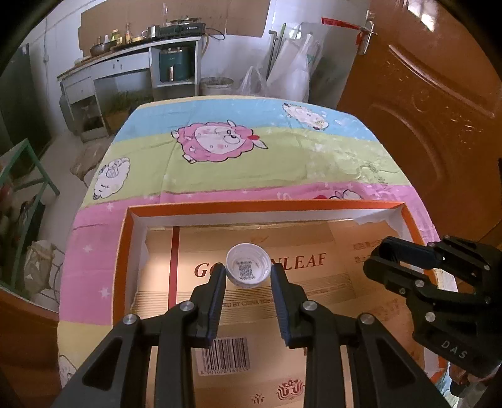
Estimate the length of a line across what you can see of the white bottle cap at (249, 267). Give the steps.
Physical size ≈ 3.1 cm
Edges: (244, 243), (253, 287)
Size in pixels = √((253 - 244)² + (287 - 243)²) = 45 px
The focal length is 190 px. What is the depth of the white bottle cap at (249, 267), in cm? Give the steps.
Depth = focal length · physical size / size in pixels = 190 · 3.1 / 45 = 13.1 cm
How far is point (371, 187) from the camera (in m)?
0.241
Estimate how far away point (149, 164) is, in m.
0.211
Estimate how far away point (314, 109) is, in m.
0.369
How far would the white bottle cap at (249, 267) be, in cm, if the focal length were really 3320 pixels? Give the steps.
Depth = focal length · physical size / size in pixels = 3320 · 3.1 / 45 = 228.7 cm
